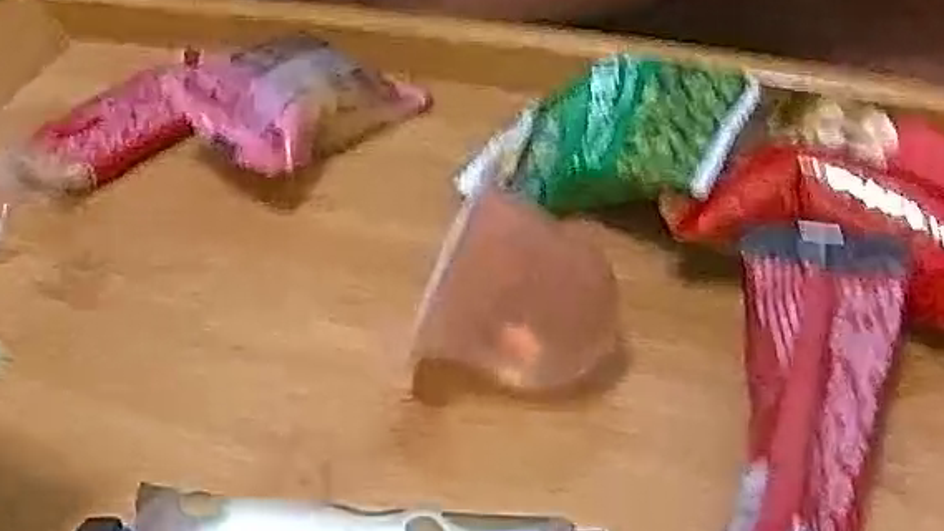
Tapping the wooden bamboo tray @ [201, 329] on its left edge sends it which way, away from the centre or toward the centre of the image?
toward the centre
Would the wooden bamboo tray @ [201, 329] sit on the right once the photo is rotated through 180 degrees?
yes
